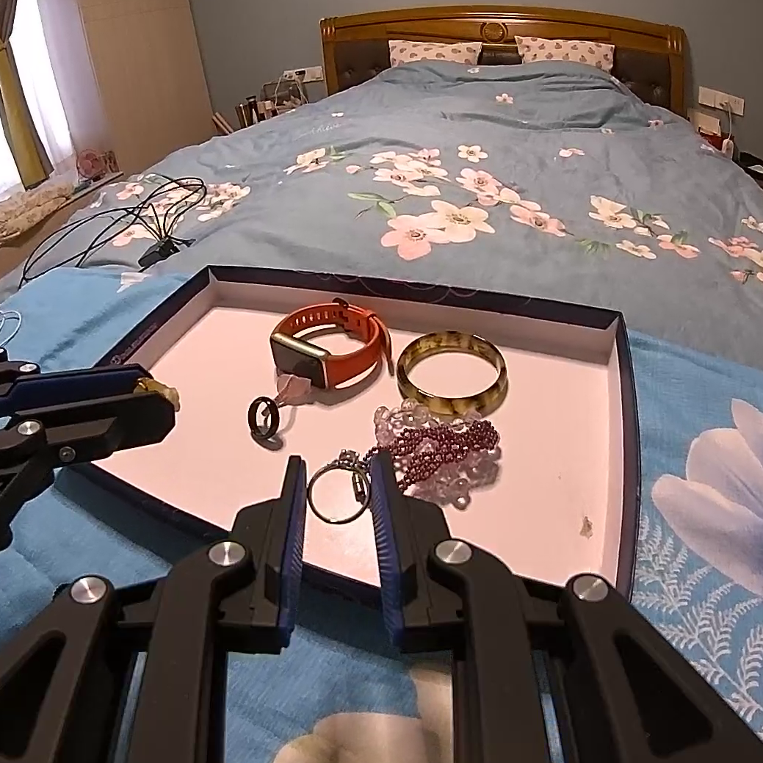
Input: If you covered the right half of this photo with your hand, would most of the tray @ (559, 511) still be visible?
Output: no
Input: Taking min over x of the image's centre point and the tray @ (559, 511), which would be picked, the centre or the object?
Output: the centre
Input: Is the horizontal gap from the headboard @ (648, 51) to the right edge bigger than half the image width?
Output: no
